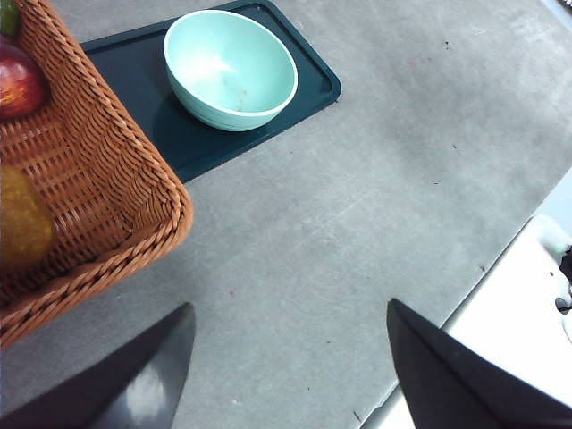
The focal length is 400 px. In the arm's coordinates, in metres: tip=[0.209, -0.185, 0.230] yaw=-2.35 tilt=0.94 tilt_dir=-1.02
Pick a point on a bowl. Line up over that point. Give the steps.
Bowl: pixel (231, 71)
Going straight down, the gripper lands at: (206, 398)
Offset right in the picture ≈ -0.011 m (measured parallel to the ground, though from here the point appears right of the landing spot)
Offset up in the picture ≈ 0.308 m
Picture right, in the arm's axes = (cos(yaw), sin(yaw)) = (cos(-2.35), sin(-2.35)) = (-0.703, -0.711)
Picture up, in the arm's axes = (-sin(yaw), cos(yaw)) = (0.711, -0.703)
Move = offset right · picture right + offset up · picture up = -0.011 · (-0.703, -0.711) + 0.308 · (0.711, -0.703) = (0.227, -0.209) m
New position = tip + move = (0.209, -0.185) + (0.227, -0.209) = (0.436, -0.394) m
Distance to move = √(0.227² + (-0.209)²) = 0.309 m
Already lined up (within 0.02 m)? 0.309 ≥ 0.02, so no
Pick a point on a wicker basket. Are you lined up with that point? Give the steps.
Wicker basket: pixel (121, 207)
Going straight down, the gripper lands at: (206, 398)
Offset right in the picture ≈ -0.083 m
Offset up in the picture ≈ 0.131 m
Picture right, in the arm's axes = (cos(yaw), sin(yaw)) = (cos(-2.35), sin(-2.35)) = (-0.703, -0.711)
Picture up, in the arm's axes = (-sin(yaw), cos(yaw)) = (0.711, -0.703)
Move = offset right · picture right + offset up · picture up = -0.083 · (-0.703, -0.711) + 0.131 · (0.711, -0.703) = (0.151, -0.033) m
New position = tip + move = (0.209, -0.185) + (0.151, -0.033) = (0.360, -0.218) m
Distance to move = √(0.151² + (-0.033)²) = 0.155 m
Lined up (within 0.02 m)? 0.155 ≥ 0.02, so no
